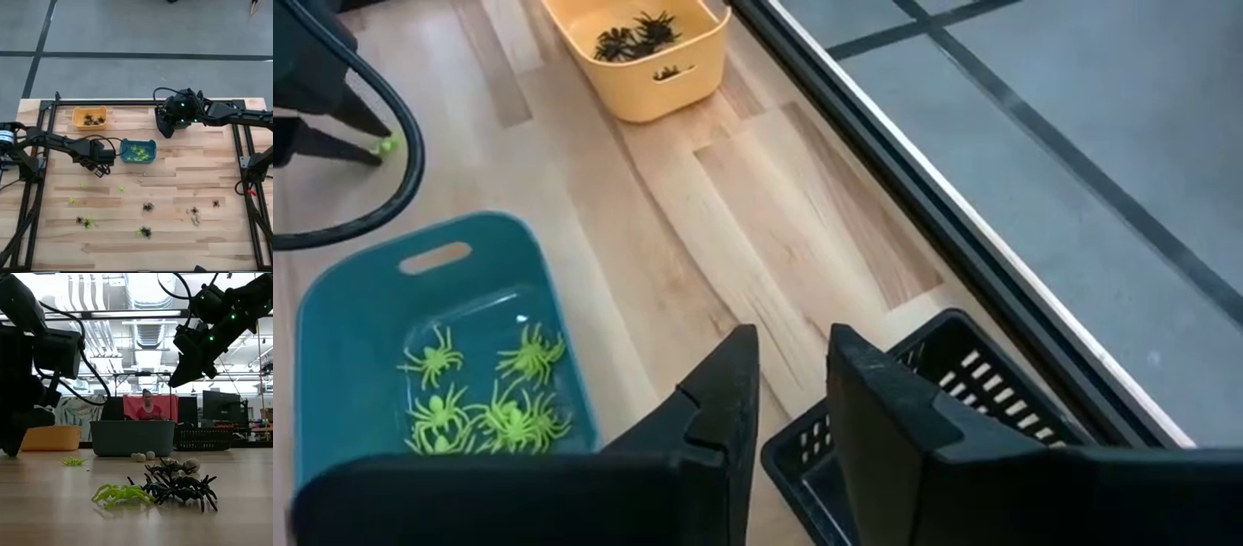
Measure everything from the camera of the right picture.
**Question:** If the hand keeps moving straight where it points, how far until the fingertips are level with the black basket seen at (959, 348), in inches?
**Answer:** roughly 4.1 in

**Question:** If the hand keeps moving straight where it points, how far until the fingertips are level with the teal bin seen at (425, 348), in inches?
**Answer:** roughly 5.2 in

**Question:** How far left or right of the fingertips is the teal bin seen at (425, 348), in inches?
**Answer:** left by 7.4 in

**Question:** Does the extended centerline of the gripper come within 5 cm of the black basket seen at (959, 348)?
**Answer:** nope

